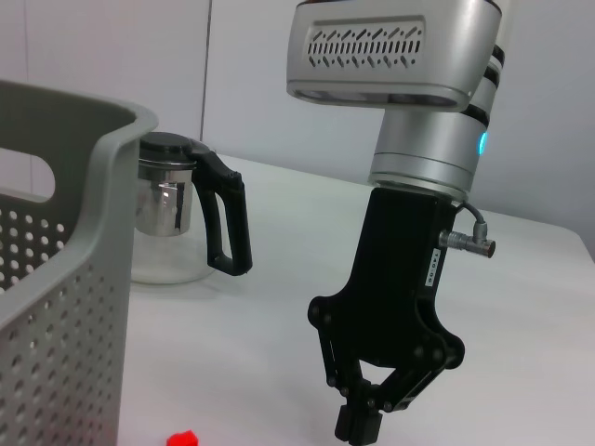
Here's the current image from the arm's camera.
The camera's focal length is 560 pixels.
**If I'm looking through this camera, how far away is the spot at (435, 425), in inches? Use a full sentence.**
The estimated depth of the spot at (435, 425) from the camera is 15.4 inches.

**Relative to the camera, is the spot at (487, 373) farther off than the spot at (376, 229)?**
Yep

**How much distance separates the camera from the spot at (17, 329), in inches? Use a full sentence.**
The distance between the lens and the spot at (17, 329) is 7.3 inches.

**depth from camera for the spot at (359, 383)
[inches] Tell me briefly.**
The spot at (359, 383) is at a depth of 12.3 inches.

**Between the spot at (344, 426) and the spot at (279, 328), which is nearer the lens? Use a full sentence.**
Comparing the spot at (279, 328) with the spot at (344, 426), the nearer to the camera is the spot at (344, 426).

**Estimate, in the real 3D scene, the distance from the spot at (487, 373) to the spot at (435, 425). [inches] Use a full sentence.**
Going straight from the spot at (487, 373) to the spot at (435, 425) covers 3.6 inches.

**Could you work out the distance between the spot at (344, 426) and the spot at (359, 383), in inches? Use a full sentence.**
The estimated distance from the spot at (359, 383) to the spot at (344, 426) is 1.1 inches.

